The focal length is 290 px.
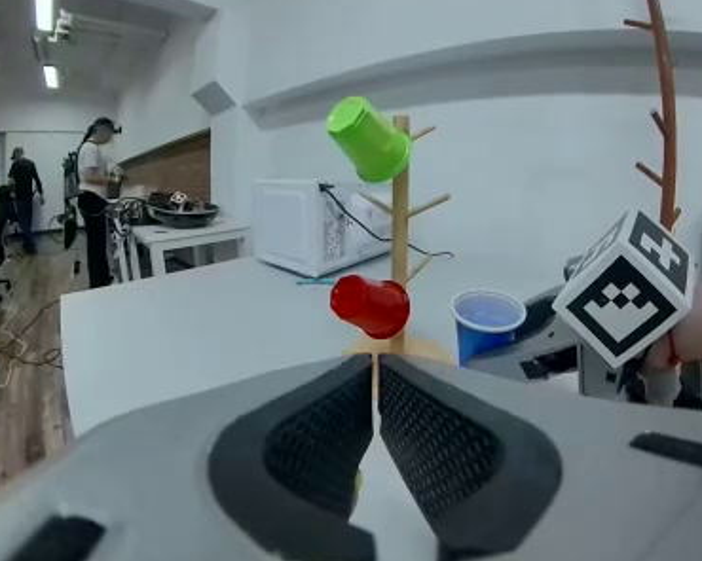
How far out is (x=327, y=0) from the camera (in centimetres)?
93.7

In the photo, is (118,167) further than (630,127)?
Yes

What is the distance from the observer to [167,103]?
245.0 cm

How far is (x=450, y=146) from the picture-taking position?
0.955 metres

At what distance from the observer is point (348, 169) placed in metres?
1.292

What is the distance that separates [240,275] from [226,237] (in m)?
0.815

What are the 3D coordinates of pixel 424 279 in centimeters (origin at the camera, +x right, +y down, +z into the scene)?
(19.2, 0.1, 75.0)

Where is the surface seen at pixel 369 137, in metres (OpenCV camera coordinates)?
(0.016, -0.134, 0.246)

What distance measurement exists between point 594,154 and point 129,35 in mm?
4503

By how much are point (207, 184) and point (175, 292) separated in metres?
2.139

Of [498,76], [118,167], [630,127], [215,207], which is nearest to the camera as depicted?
[630,127]

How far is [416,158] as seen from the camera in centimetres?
105.7

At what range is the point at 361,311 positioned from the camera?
306mm

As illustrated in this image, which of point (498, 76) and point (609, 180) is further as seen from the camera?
point (498, 76)

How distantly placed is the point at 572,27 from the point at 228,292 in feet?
3.895

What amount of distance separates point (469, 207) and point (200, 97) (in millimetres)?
1835

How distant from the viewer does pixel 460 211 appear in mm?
1001

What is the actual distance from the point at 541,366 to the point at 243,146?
6.103 ft

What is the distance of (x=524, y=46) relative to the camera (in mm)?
618

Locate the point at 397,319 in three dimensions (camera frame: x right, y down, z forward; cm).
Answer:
(5.3, 4.5, 33.1)

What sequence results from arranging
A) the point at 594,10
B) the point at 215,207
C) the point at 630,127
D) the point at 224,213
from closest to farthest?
1. the point at 594,10
2. the point at 630,127
3. the point at 215,207
4. the point at 224,213

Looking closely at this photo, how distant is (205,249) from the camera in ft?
7.185

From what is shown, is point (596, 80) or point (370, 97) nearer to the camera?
point (596, 80)
